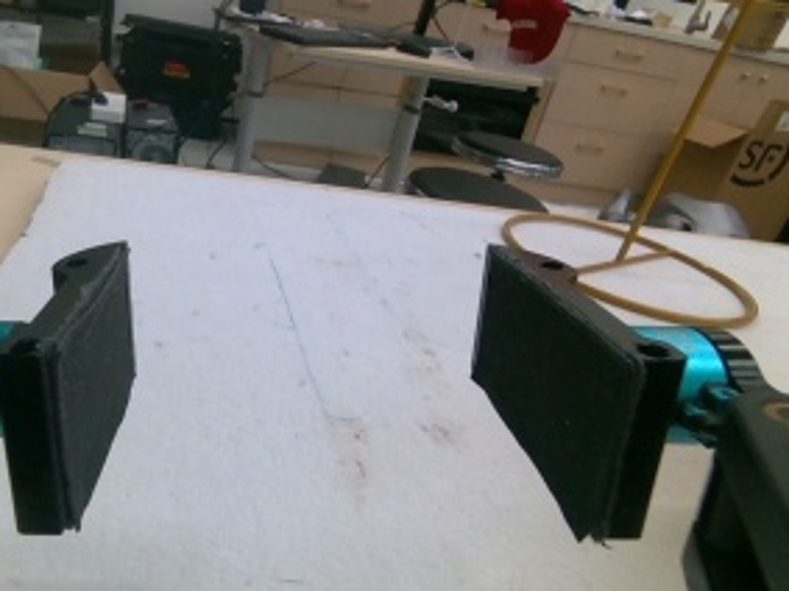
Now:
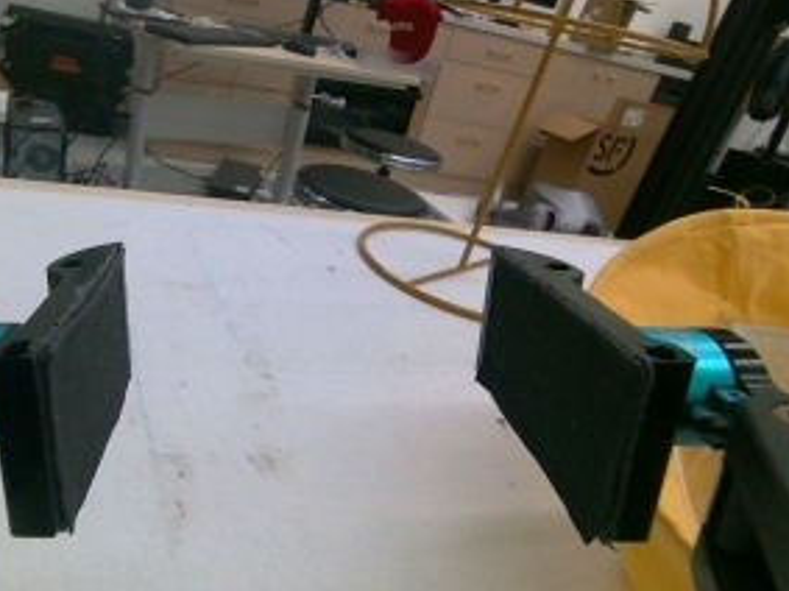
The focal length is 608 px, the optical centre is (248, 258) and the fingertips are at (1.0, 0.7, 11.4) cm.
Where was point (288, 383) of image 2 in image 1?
[451, 359]
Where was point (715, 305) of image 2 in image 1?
out of view
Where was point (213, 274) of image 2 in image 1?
[360, 253]
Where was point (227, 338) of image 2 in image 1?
[383, 313]
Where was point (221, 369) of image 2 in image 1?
[382, 341]
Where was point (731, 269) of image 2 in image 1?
out of view
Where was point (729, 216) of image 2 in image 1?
out of view
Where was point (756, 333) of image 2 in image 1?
out of view
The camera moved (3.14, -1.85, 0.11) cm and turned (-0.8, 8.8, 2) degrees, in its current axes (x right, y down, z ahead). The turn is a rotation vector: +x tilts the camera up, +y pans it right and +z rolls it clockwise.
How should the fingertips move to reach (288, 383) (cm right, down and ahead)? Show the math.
Match in image 1: (451, 359)
Lens distortion: small
Corrected for the turn = (451, 359) rotated by (0.8, -8.8, -2) degrees = (354, 341)
Parallax in x = 354 - 288 = 66 px
Pixels from centre = 354 - 248 = 106 px
Depth = (focal length × move right - pixels from centre × move ahead) / parallax = (608 × 3.14 - 106 × 0.11) / 66 = (1909.12 - 11.66) / 66 = 1897.46 / 66 = 28.7 cm
Right of the camera = (x - centre x) × depth / focal length = (288 - 248) × 28.7 / 608 = 1.9 cm
Down from the camera = (y - centre y) × depth / focal length = (383 - 258) × 28.7 / 608 = 5.9 cm
From the fingertips = (right, down, depth) - fingertips = (1.9, 5.9, 28.7) - (1.0, 0.7, 11.4) = (0.9, 5.2, 17.3) cm
Between the fingers? no
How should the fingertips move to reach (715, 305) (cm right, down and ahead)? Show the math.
Match in image 1: out of view, so can't triangulate
Estimated depth ≈ 22.4 cm
Right of the camera ≈ 17.4 cm
Down from the camera ≈ 1.7 cm
From the fingertips = (right, down, depth) - fingertips = (17.4, 1.7, 22.4) - (1.0, 0.7, 11.4) = (16.4, 1.0, 11.0) cm
Between the fingers? no
